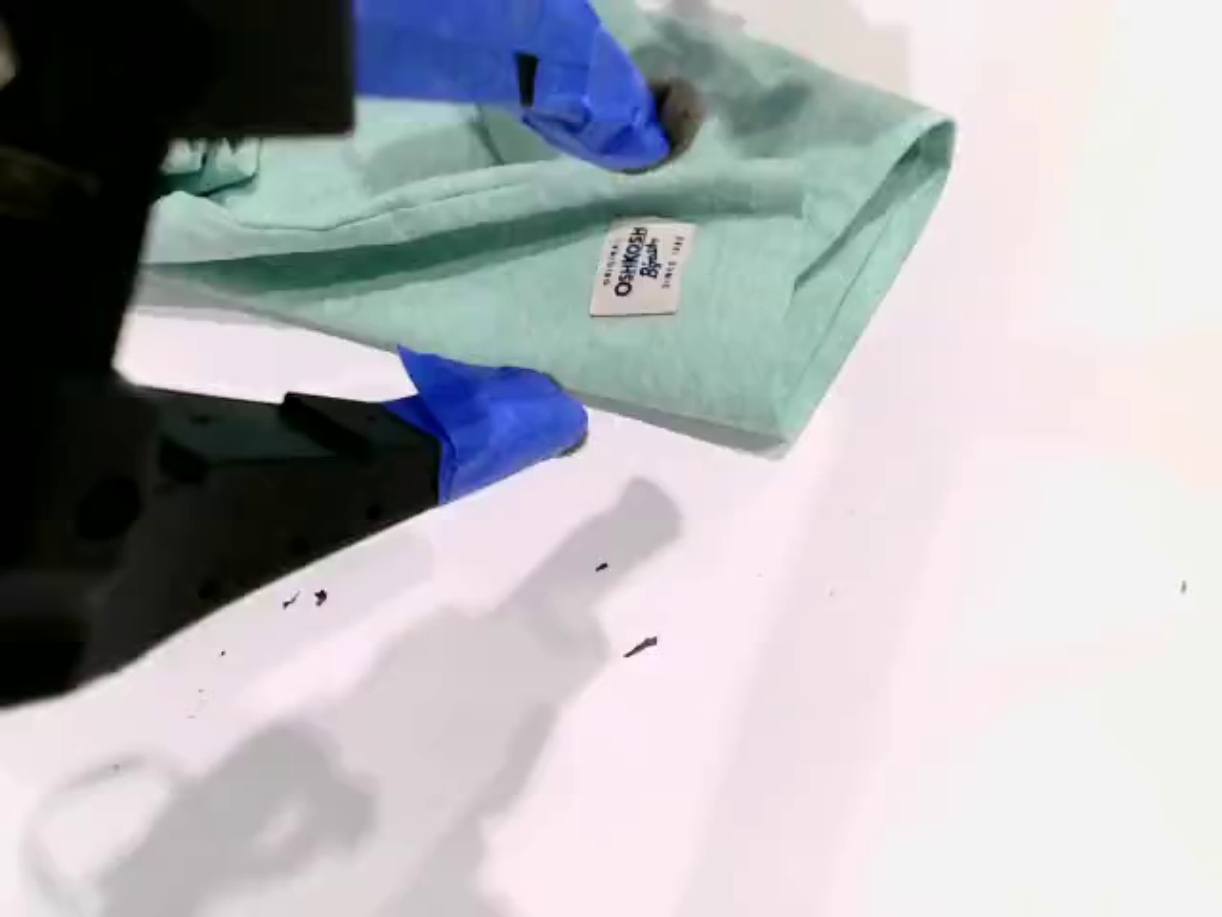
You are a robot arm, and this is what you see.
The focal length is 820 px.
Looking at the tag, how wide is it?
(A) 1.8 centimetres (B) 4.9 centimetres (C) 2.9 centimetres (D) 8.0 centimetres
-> A
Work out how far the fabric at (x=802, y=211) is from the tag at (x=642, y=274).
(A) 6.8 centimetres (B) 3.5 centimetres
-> B
